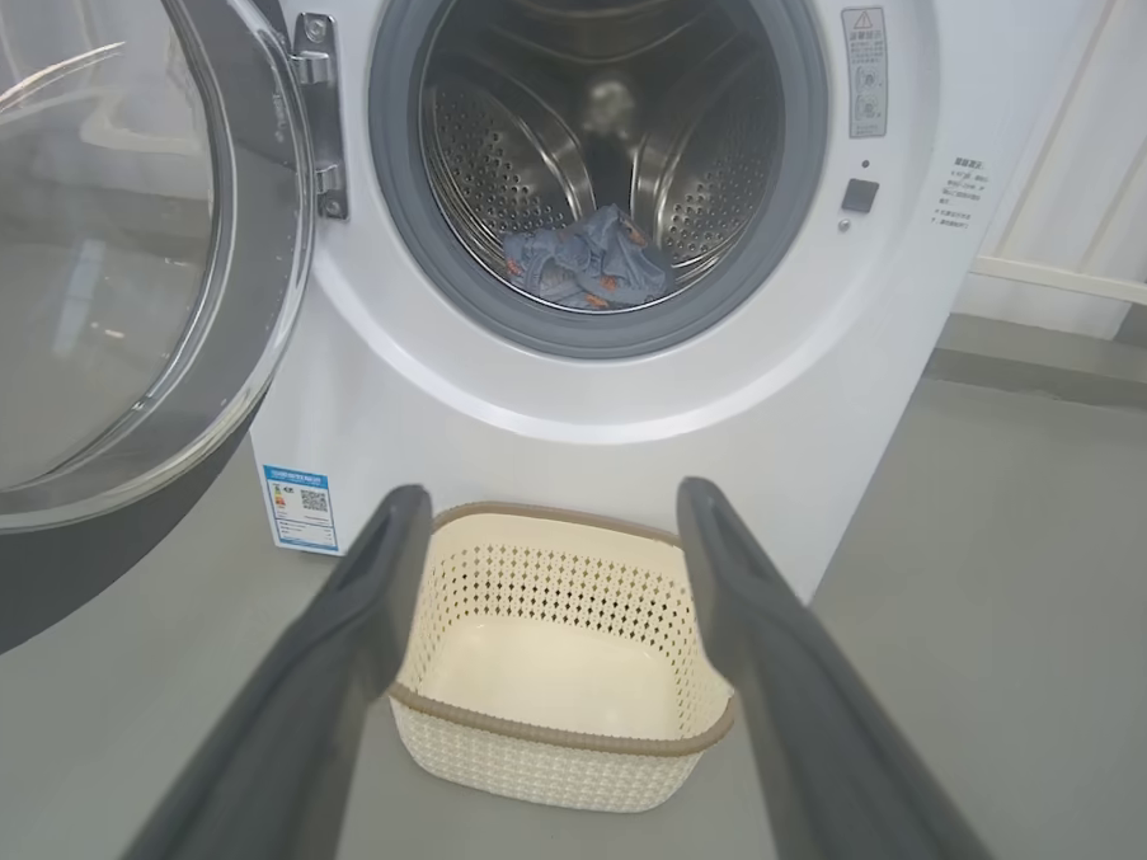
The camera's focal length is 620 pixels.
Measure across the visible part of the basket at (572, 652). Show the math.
Real size ≈ 23.2 cm
Endpoints: (540, 802), (601, 519)
Size in the image = sqrt((601 - 540)^2 + (802 - 519)^2) = 289 px
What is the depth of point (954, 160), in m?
0.41
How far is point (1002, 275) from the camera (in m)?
1.29
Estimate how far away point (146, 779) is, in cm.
46.5
